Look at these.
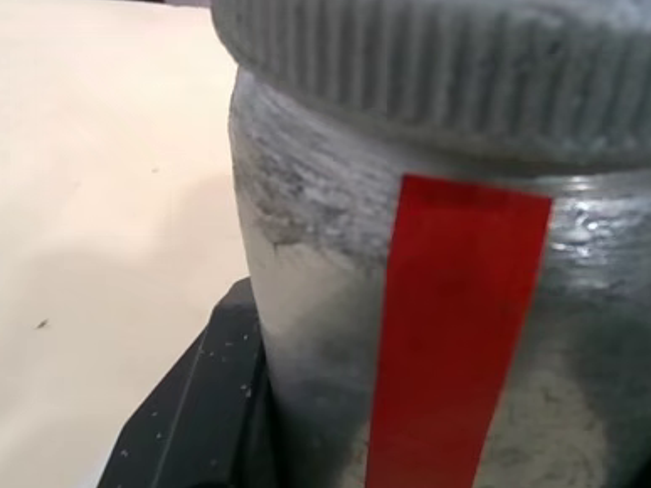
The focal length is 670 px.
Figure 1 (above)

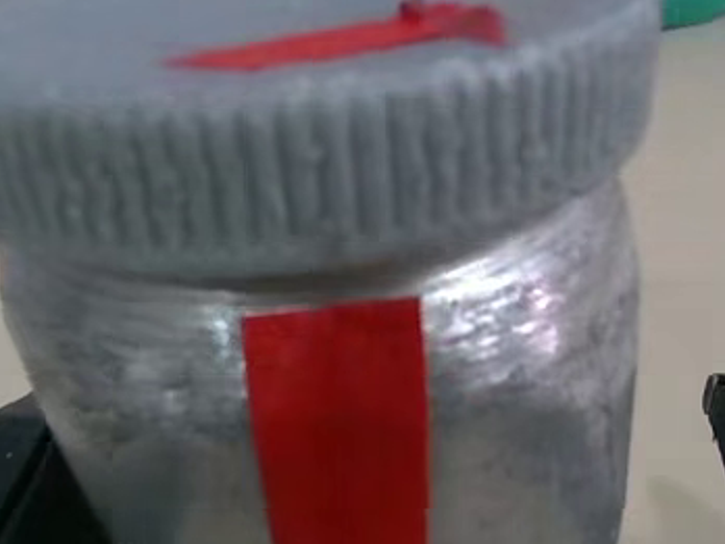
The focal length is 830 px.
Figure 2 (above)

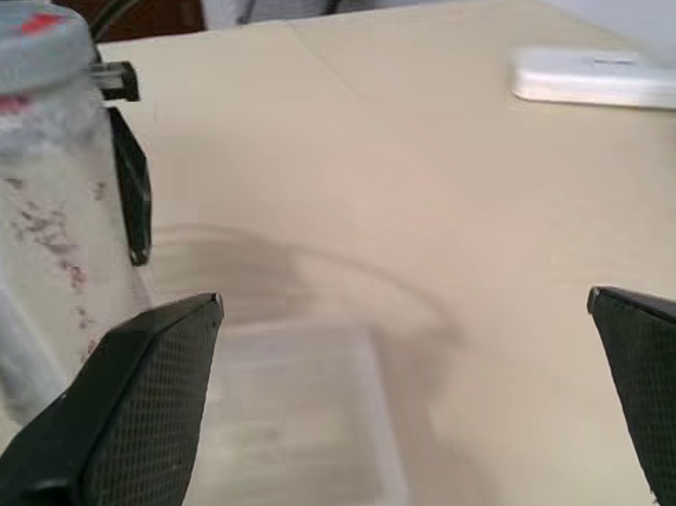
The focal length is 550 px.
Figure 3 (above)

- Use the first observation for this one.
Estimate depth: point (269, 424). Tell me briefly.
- From where the picture was taken, point (269, 424) is about 0.068 metres away.
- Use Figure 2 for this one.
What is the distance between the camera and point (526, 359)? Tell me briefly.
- From the lens, point (526, 359) is about 0.056 metres away.
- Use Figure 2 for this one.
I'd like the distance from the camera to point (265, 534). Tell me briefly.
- Seen from the camera, point (265, 534) lies at a depth of 0.056 metres.
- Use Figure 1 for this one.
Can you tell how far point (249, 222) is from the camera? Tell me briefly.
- Looking through the camera, point (249, 222) is about 0.061 metres away.
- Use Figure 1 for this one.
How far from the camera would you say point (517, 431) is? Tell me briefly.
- The distance from the camera to point (517, 431) is 0.055 metres.
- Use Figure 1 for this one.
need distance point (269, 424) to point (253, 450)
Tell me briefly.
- Point (269, 424) and point (253, 450) sit about 0.006 metres from each other.
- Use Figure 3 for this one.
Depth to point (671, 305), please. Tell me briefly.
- The estimated depth of point (671, 305) from the camera is 0.079 metres.
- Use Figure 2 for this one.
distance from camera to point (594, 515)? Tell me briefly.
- Point (594, 515) appears at a camera distance of 0.076 metres.
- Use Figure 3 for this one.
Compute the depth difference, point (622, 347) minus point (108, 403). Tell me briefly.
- Point (622, 347) sits deeper in the scene than point (108, 403), by 0.025 metres.
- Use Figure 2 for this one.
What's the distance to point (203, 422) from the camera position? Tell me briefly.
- The range from the camera to point (203, 422) is 0.055 metres.
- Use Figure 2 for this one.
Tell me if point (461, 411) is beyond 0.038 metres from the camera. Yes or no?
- Yes
